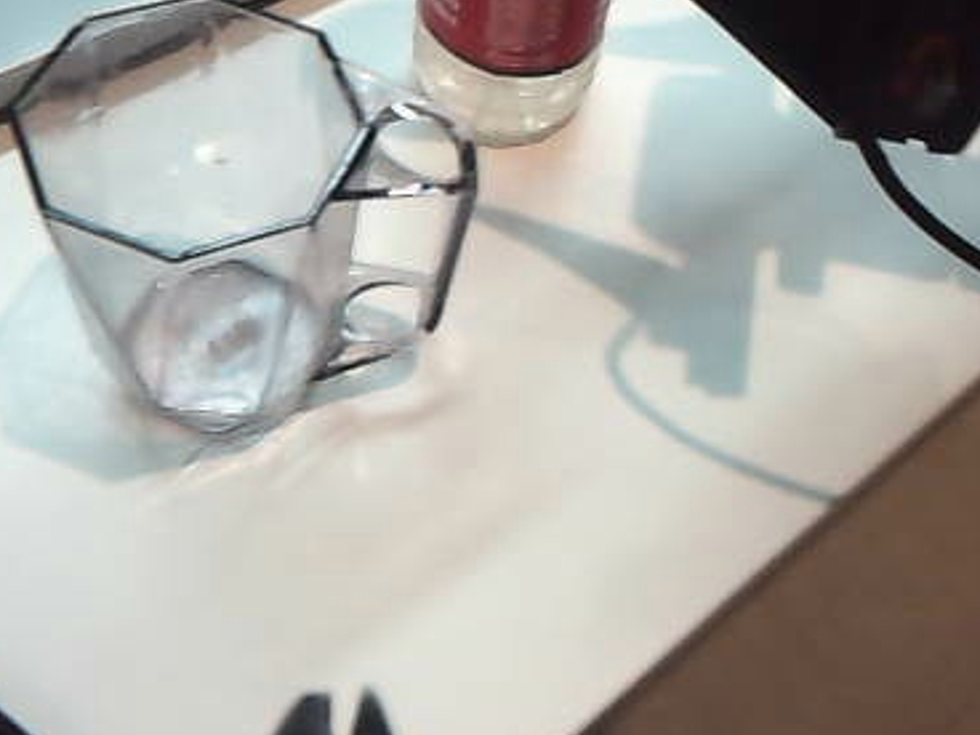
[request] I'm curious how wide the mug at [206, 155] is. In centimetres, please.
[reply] 9.3 centimeters
